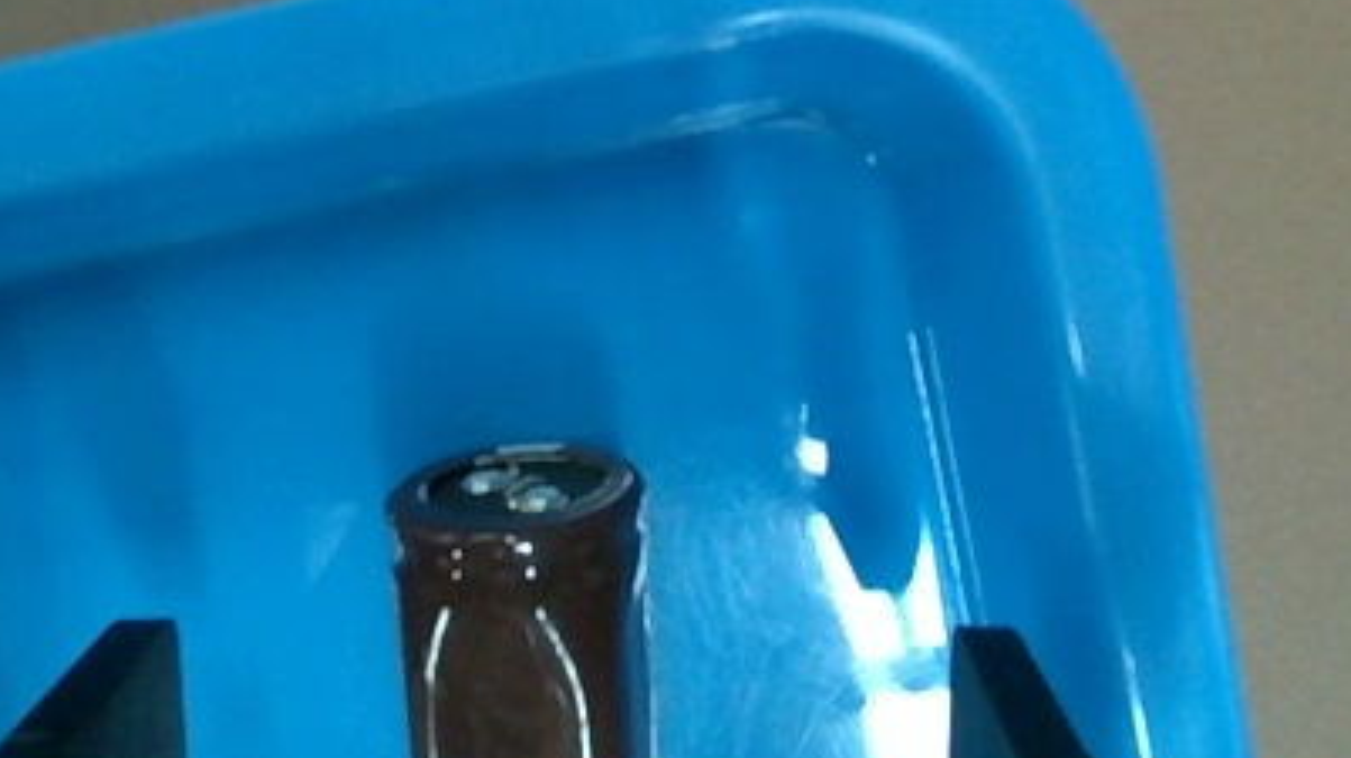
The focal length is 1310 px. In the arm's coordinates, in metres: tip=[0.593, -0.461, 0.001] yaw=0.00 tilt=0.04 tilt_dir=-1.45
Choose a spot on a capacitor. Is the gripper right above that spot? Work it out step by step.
Capacitor: pixel (527, 709)
Where the gripper would land: (565, 696)
Gap right in the image ≈ -0.002 m
Gap up in the image ≈ 0.011 m
Image right, in the arm's axes = (cos(yaw), sin(yaw)) = (cos(0.00), sin(0.00)) = (1.000, 0.000)
Image up, in the arm's axes = (-sin(yaw), cos(yaw)) = (0.000, 1.000)
Move = gap right * image right + gap up * image up = -0.002 * (1.000, 0.000) + 0.011 * (0.000, 1.000) = (-0.002, 0.011) m
New position = tip + move = (0.593, -0.461) + (-0.002, 0.011) = (0.591, -0.450) m
Distance to move = sqrt((-0.002)^2 + 0.011^2) = 0.011 m
Lined up (within 0.02 m)? 0.011 < 0.02, so yes
